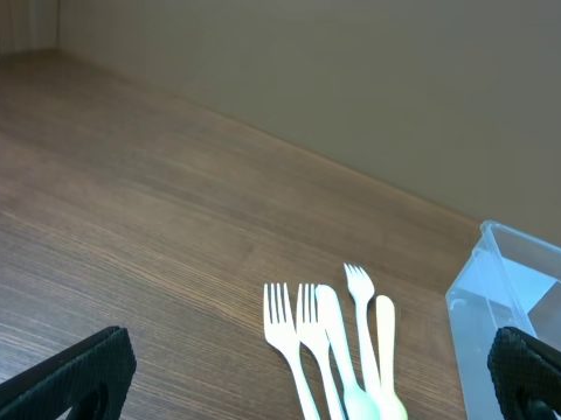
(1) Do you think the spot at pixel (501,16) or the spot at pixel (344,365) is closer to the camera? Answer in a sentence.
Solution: The spot at pixel (344,365) sits closer.
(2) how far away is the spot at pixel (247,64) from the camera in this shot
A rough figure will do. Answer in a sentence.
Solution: That's 585mm.
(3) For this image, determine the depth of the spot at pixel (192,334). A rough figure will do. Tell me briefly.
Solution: Somewhere near 288mm.
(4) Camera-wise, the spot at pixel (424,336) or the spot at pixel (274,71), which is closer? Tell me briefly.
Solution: The spot at pixel (424,336), by the look of it.
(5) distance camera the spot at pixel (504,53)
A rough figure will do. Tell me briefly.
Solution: Estimated at 473mm.
